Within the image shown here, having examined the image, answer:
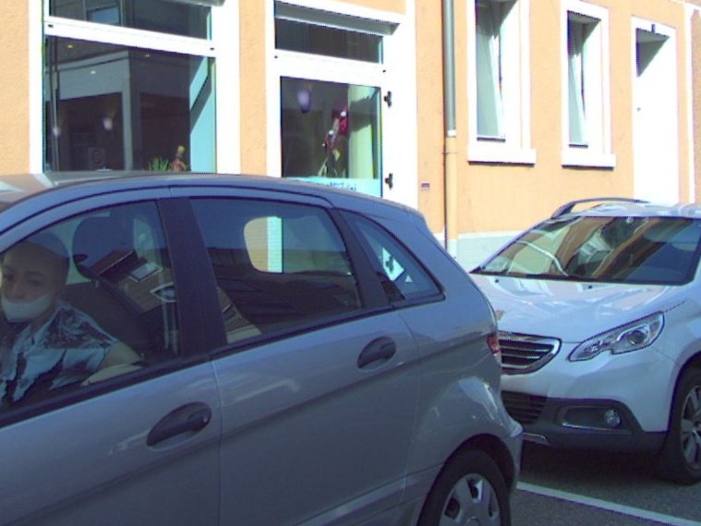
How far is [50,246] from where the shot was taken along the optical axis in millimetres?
2654

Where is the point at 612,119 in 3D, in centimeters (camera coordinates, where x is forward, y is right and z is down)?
(1279, 325, -180)

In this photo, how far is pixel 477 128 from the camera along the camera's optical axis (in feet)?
34.0

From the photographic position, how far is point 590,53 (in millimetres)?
12800

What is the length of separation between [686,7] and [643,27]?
1.32 meters

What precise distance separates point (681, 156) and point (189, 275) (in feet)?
39.5

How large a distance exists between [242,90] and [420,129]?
248 cm

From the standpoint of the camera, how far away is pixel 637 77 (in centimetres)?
1339

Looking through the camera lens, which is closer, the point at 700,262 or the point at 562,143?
the point at 700,262

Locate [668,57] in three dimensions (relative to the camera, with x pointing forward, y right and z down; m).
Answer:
(14.50, 4.45, -2.89)

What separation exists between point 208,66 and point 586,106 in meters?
6.05

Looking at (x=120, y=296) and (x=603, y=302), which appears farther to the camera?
(x=603, y=302)

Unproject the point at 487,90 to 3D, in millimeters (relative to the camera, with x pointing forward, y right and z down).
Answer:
(11068, 1508, -1922)

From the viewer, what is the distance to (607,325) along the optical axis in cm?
543

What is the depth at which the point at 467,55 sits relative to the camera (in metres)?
10.1

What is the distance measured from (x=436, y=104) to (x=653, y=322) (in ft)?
15.1

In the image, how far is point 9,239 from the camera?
218 centimetres

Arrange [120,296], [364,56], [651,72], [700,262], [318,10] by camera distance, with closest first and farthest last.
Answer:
[120,296] → [700,262] → [318,10] → [364,56] → [651,72]

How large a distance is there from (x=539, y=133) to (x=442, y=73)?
2.14m

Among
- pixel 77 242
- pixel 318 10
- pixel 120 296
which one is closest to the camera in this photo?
pixel 77 242

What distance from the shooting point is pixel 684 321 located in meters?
5.58

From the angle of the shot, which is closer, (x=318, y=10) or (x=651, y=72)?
(x=318, y=10)

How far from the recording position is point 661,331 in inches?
215
